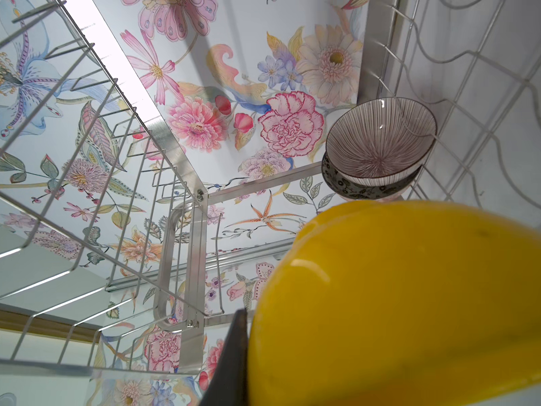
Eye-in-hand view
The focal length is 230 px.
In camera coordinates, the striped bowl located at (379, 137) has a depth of 300 millimetres.
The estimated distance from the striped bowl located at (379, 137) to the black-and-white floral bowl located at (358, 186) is 76 millimetres.
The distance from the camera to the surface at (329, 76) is 394 millimetres.
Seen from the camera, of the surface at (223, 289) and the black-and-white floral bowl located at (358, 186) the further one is the surface at (223, 289).
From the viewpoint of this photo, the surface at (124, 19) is 287 millimetres away.
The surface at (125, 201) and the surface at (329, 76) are 524 millimetres apart.
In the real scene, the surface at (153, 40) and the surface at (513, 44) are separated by 394 millimetres, point to point.
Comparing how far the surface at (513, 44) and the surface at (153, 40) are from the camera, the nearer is the surface at (513, 44).
